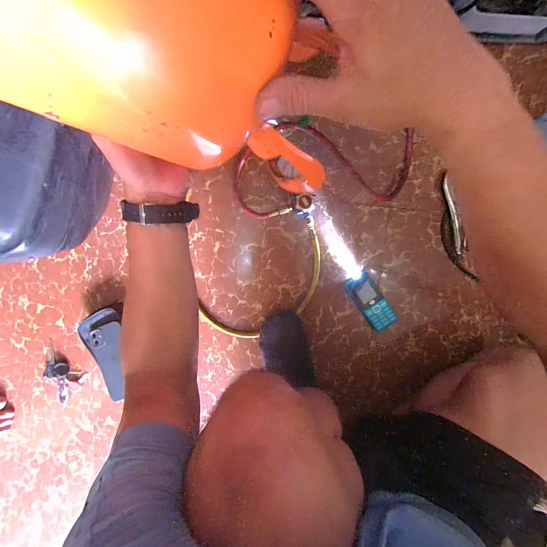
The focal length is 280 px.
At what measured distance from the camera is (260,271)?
23.57 inches

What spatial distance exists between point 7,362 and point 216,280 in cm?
52.3

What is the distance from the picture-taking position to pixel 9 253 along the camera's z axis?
0.372m

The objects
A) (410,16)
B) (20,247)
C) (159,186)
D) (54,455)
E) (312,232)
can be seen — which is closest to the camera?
(410,16)

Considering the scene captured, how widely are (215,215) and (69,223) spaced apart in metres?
0.247

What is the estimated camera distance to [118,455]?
0.848ft

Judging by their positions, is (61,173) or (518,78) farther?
(518,78)

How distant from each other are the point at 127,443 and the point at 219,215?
42.2 cm

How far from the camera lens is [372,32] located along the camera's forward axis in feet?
0.538

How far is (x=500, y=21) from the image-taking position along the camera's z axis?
1.571ft

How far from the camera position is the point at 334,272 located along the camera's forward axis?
599 mm

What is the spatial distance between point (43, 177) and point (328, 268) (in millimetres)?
486

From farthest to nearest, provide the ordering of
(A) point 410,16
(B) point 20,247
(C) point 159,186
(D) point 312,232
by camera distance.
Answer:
(D) point 312,232 → (B) point 20,247 → (C) point 159,186 → (A) point 410,16

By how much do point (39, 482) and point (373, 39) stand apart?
1032 mm

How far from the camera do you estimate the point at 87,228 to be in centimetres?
49.2

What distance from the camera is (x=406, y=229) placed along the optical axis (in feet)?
1.903

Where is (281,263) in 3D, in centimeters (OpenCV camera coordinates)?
(1.8, -2.2, 59.8)

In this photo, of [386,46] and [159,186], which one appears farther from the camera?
[159,186]

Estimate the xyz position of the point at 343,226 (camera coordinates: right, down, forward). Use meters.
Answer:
(0.145, -0.097, 0.587)

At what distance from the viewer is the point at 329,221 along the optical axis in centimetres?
58.1

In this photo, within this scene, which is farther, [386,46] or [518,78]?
[518,78]

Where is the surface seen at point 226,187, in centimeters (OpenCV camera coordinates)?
(-9.6, -17.4, 57.2)

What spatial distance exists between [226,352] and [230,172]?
0.382m
